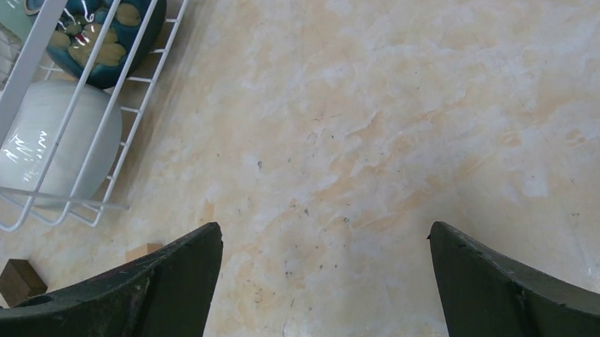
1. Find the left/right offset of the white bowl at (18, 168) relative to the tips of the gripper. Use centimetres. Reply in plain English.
Lining my fingers up with the white bowl at (18, 168) takes a sideways move of 23.1 cm to the left.
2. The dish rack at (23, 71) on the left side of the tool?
Yep.
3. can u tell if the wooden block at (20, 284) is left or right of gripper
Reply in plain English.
From the hand's current position, the wooden block at (20, 284) is to the left.
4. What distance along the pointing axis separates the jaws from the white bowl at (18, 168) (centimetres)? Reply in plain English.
The gripper's remaining advance to be level with the white bowl at (18, 168) is 10.0 cm.
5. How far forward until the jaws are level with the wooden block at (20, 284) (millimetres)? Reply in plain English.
Only counting the approach direction, the wooden block at (20, 284) is forward of the fingertip plane by 66 mm.
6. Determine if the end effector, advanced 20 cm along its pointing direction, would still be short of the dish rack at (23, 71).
Nope.
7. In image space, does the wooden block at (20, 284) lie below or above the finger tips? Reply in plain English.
The wooden block at (20, 284) appears below the finger tips in the picture.
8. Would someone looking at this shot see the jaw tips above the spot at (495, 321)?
Yep.
